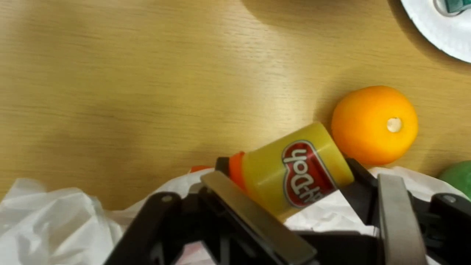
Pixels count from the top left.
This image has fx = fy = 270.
> How wide does the red label at (308, 174) measure, in cm? Format: JSON
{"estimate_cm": 2.1}
> Please compute the straight-line distance between the container at (290, 171) and the red label at (308, 174). Measure in cm. Format: JSON
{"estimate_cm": 0.8}
> What is the real-world size of the red label at (308, 174) at its longest, in cm? Format: JSON
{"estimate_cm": 3.2}
> I'd like the distance from the camera to the red label at (308, 174). Measure in cm. Format: JSON
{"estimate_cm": 13.4}
